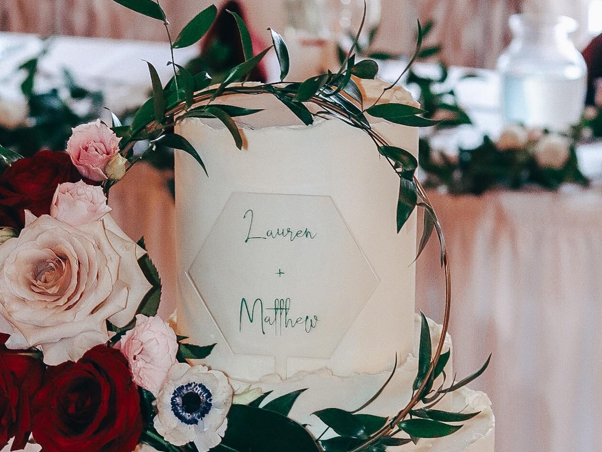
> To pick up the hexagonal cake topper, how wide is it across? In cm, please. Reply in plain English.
The breadth of the hexagonal cake topper is about 10.9 cm.
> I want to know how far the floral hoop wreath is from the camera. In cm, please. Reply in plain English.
In camera coordinates, the floral hoop wreath has a depth of 94.7 cm.
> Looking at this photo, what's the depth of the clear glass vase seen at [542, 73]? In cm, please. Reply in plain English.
The z-distance from the camera to the clear glass vase seen at [542, 73] is 232.4 cm.
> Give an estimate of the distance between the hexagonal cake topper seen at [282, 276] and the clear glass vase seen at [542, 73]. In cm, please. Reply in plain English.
The clear glass vase seen at [542, 73] lies at a distance from the hexagonal cake topper seen at [282, 276] of about 141.5 cm.
